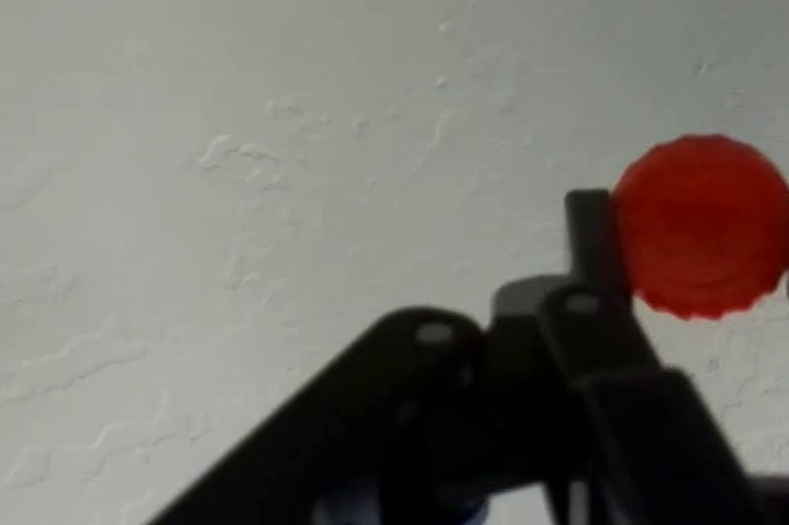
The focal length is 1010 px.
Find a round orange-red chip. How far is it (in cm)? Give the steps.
Position in the image: (702, 196)
Edge pixels: (683, 138), (731, 311)
Apparent span = √((731 - 683)² + (311 - 138)²) = 180 px
Physical span ≈ 2.8 cm
Distance from the camera = focal length · physical span / apparent span = 1010 · 2.8 / 180 = 15.7 cm
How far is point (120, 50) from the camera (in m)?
0.306
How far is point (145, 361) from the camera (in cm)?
31.1
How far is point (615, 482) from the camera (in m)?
0.089
